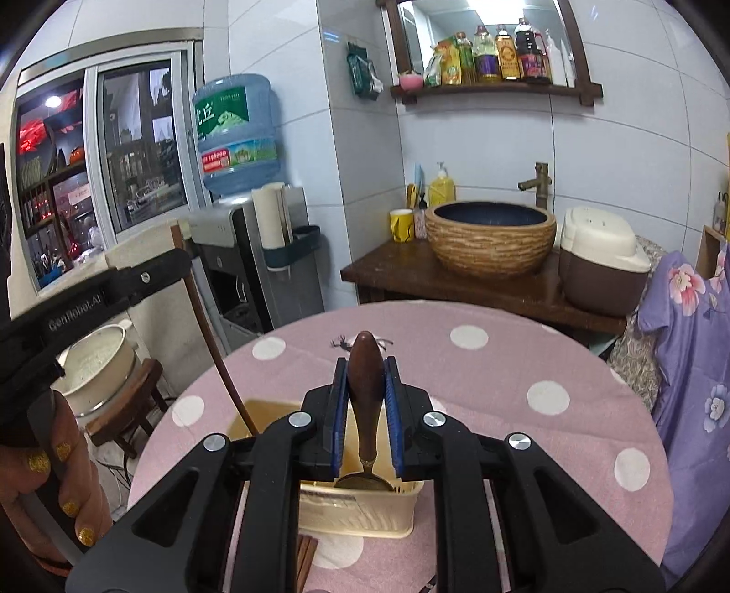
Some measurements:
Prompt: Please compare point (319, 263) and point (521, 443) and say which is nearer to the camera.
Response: Point (521, 443)

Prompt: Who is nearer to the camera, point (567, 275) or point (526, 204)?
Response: Point (567, 275)

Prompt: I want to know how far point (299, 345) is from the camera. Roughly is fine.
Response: Around 21 in

